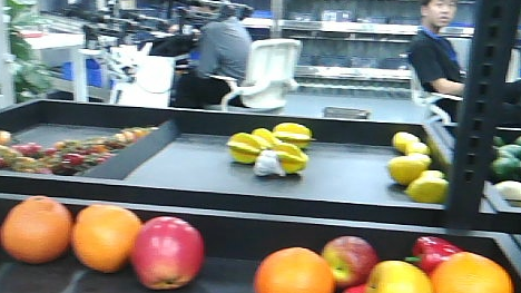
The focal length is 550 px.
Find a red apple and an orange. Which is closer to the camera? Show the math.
Red apple: at (169, 248), depth ≈ 70.7 cm
Orange: at (473, 287), depth ≈ 64.1 cm
Compare the depths: 64.1 < 70.7
Closer: orange
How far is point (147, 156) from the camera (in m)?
1.360
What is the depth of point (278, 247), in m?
0.833
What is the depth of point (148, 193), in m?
0.933
